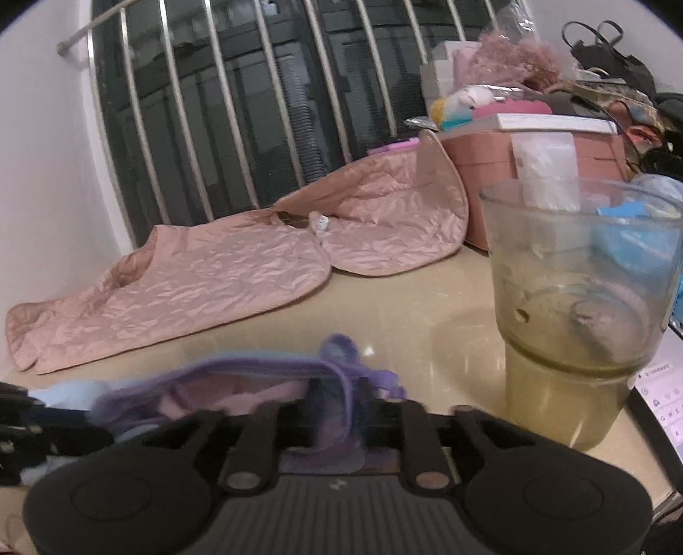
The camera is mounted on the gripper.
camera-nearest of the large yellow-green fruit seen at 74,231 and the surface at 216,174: not in the image
the surface at 409,259 depth value: 355 millimetres
estimated depth of the glossy beige counter seen at 397,317: 257 millimetres
distance the surface at 213,278 to the surface at 241,54: 718 millimetres
